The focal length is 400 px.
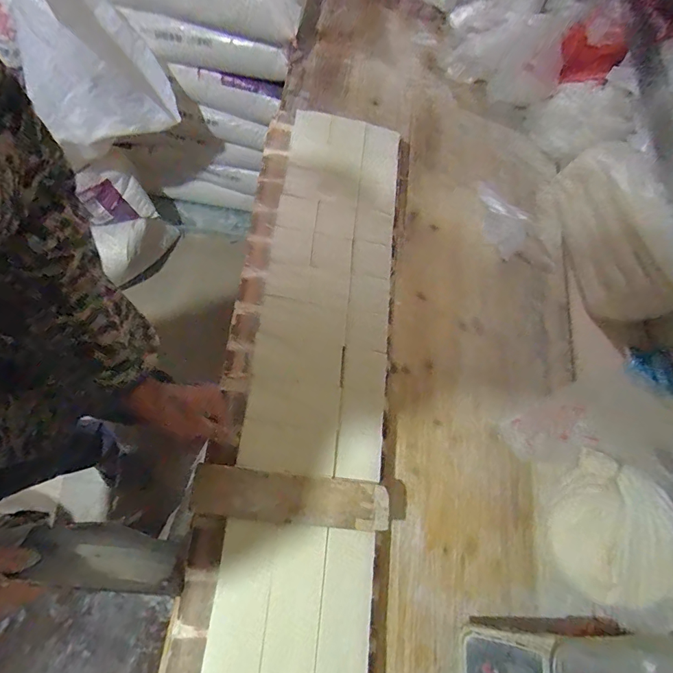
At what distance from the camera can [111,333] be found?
453 mm

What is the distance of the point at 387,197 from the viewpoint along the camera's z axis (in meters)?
0.745

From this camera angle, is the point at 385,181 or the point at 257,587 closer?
the point at 257,587

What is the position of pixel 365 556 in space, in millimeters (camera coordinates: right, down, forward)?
(38, 304, 549)

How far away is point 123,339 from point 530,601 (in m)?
0.706

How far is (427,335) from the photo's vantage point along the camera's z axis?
0.753 m

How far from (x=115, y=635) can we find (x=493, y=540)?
81.3cm

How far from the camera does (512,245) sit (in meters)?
0.839

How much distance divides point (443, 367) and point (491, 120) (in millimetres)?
612

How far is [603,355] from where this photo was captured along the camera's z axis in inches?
31.51

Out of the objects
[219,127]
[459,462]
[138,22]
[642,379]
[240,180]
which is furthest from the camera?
[240,180]

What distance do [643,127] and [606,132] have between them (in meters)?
0.071

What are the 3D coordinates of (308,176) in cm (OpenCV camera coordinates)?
(-5.5, -30.0, 75.5)

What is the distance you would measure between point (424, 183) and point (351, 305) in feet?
1.234

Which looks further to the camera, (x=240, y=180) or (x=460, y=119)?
(x=240, y=180)

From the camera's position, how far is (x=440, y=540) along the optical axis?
648 mm

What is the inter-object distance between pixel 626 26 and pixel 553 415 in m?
0.891

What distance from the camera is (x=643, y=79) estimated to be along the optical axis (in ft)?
2.753

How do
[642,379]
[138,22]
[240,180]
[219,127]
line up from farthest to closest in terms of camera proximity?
[240,180]
[219,127]
[138,22]
[642,379]

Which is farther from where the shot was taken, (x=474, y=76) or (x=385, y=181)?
(x=474, y=76)

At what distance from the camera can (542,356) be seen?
0.766 metres

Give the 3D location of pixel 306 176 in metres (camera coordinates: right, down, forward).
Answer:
(-0.059, -0.299, 0.751)

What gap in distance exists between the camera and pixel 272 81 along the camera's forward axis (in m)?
0.970
